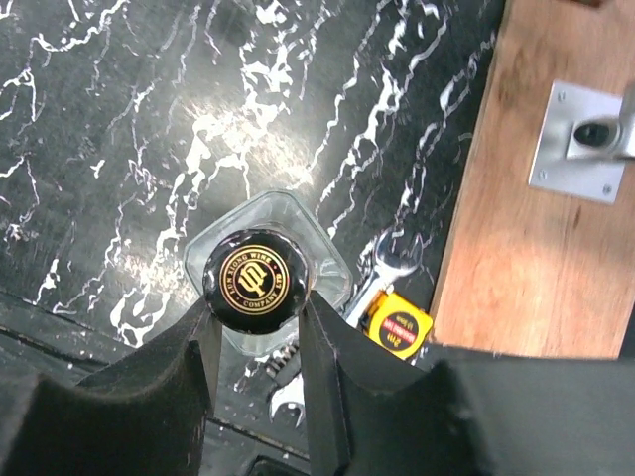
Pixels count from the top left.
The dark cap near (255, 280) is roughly 3 cm across.
